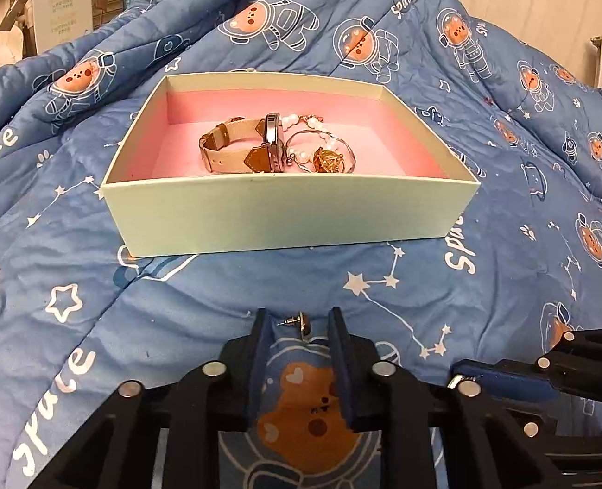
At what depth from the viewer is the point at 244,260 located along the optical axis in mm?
142

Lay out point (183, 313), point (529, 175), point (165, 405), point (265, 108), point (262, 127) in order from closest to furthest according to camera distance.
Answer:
point (165, 405) → point (183, 313) → point (262, 127) → point (265, 108) → point (529, 175)

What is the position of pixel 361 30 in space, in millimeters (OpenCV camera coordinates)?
(79, -280, 288)

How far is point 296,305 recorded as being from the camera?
131mm

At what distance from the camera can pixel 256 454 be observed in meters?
0.083

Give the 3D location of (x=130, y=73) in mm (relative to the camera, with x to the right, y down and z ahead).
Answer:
(-178, -178, 217)

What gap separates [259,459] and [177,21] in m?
0.370

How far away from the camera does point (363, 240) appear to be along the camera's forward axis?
161mm

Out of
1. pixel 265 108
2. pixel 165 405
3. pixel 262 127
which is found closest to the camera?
pixel 165 405

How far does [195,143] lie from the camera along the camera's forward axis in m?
0.204

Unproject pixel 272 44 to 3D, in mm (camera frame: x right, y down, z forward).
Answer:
(-33, -232, 270)

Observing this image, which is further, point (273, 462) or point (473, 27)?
point (473, 27)

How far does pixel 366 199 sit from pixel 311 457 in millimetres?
117

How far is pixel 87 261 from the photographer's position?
119 mm

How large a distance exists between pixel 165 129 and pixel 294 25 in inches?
7.81

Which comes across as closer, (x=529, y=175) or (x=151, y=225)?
(x=151, y=225)

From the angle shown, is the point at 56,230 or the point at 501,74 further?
the point at 501,74

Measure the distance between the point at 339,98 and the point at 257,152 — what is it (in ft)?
0.404

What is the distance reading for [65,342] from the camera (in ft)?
0.293

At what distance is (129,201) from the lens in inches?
4.12

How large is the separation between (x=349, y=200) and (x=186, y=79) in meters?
0.175

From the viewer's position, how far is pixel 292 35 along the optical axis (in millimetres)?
269

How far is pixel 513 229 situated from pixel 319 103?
0.212 meters
